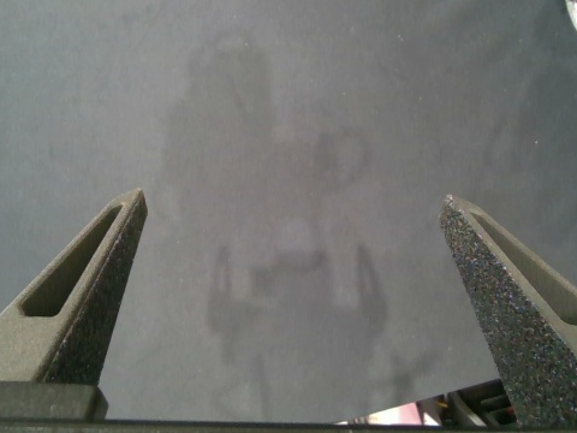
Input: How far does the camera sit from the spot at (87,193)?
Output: 29.8 centimeters from the camera.
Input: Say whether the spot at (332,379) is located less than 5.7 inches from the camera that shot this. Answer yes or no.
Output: No.
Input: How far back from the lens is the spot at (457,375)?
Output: About 29.4 centimeters.
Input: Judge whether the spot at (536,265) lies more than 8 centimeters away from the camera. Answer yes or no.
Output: Yes.
